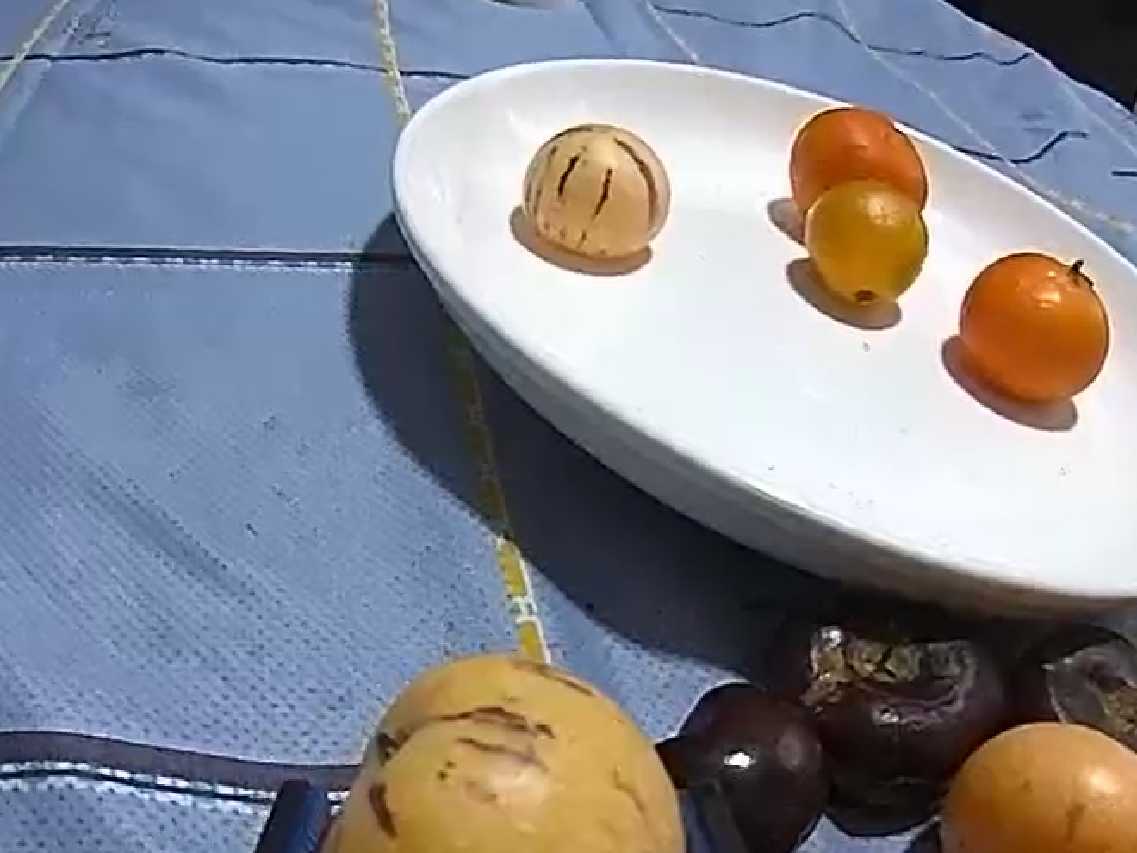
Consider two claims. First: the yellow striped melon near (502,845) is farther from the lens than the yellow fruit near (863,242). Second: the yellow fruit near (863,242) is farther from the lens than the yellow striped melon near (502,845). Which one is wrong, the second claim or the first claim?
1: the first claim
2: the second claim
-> 1
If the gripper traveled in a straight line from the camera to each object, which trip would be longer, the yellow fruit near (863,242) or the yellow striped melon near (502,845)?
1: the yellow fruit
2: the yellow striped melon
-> 1
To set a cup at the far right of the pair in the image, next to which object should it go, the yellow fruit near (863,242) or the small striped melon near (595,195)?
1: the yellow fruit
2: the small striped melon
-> 1
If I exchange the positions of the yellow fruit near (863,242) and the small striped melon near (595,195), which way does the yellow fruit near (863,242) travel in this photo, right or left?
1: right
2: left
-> 2
